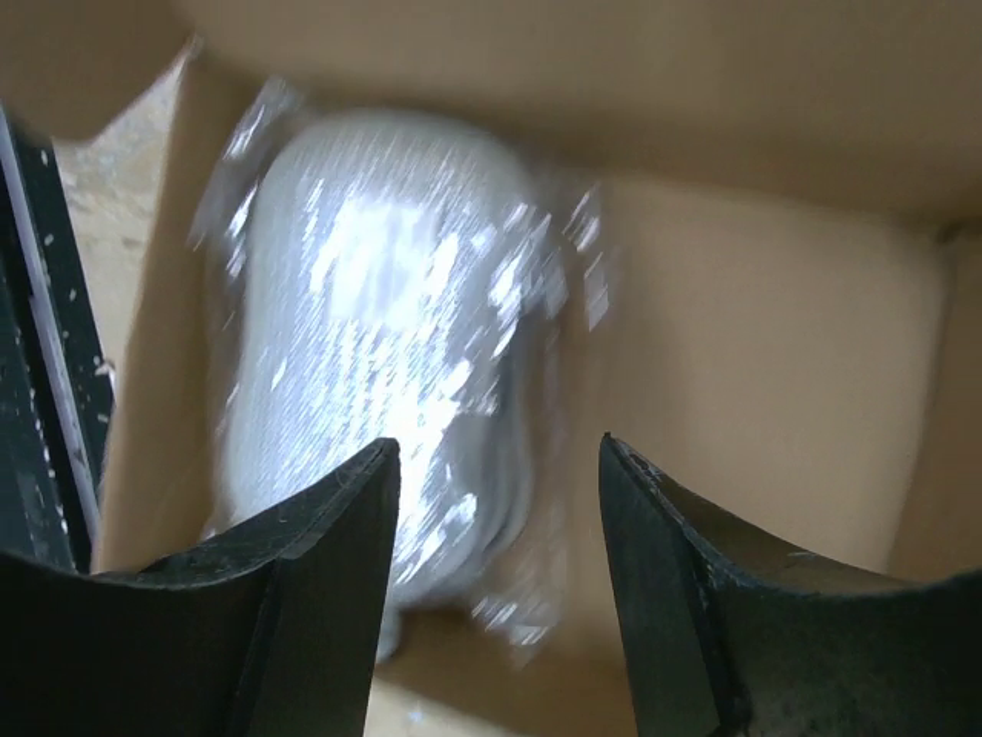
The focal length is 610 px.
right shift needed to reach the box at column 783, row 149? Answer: yes
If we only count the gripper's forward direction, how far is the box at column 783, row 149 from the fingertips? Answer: I'd say 0.087 metres.
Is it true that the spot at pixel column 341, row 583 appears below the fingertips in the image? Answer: Yes.
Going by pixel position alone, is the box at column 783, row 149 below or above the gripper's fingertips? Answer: In the 2D image, the box at column 783, row 149 is above the gripper's fingertips.
